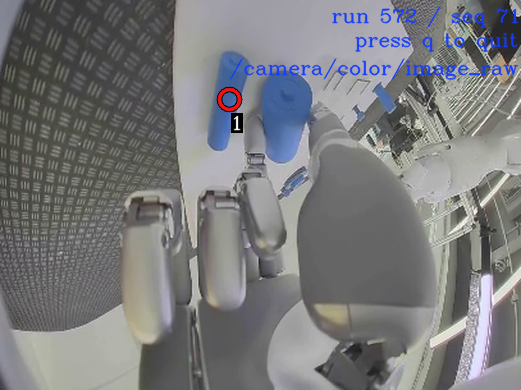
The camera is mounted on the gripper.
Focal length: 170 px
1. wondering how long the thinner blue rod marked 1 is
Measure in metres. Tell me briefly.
0.049 m end to end.
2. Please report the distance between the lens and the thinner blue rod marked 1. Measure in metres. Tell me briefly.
About 0.079 m.
